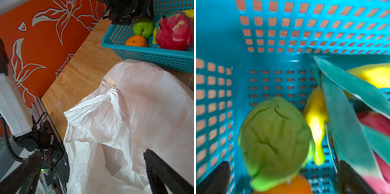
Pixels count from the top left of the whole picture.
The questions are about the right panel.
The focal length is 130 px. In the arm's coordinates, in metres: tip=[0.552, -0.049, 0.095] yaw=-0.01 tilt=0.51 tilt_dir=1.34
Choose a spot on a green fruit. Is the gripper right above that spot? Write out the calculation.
Green fruit: pixel (275, 140)
Going straight down, the gripper lands at: (280, 166)
Error right in the image ≈ -0.004 m
Error up in the image ≈ 0.016 m
Image right, in the arm's axes = (cos(yaw), sin(yaw)) = (cos(-0.01), sin(-0.01)) = (1.000, -0.010)
Image up, in the arm's axes = (-sin(yaw), cos(yaw)) = (0.010, 1.000)
Move = error right × image right + error up × image up = -0.004 × (1.000, -0.010) + 0.016 × (0.010, 1.000) = (-0.004, 0.016) m
Target = tip + move = (0.552, -0.049) + (-0.004, 0.016) = (0.548, -0.033) m
Distance to move = √((-0.004)² + 0.016²) = 0.016 m
Lined up (within 0.02 m)? 0.016 < 0.02, so yes
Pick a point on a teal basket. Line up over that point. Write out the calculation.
Teal basket: pixel (335, 21)
Going straight down, the gripper lands at: (280, 166)
Error right in the image ≈ 0.044 m
Error up in the image ≈ 0.104 m
Image right, in the arm's axes = (cos(yaw), sin(yaw)) = (cos(-0.01), sin(-0.01)) = (1.000, -0.010)
Image up, in the arm's axes = (-sin(yaw), cos(yaw)) = (0.010, 1.000)
Move = error right × image right + error up × image up = 0.044 × (1.000, -0.010) + 0.104 × (0.010, 1.000) = (0.045, 0.104) m
Target = tip + move = (0.552, -0.049) + (0.045, 0.104) = (0.597, 0.055) m
Distance to move = √(0.045² + 0.104²) = 0.113 m
Lined up before the move (within 0.02 m)? 0.113 ≥ 0.02, so no
